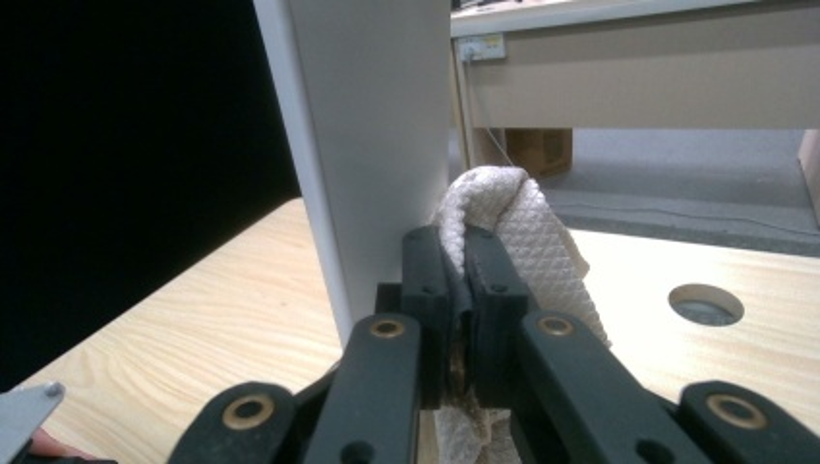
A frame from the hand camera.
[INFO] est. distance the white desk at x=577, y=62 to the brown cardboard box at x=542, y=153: 20.5 inches
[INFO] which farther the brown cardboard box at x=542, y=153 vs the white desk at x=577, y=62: the brown cardboard box
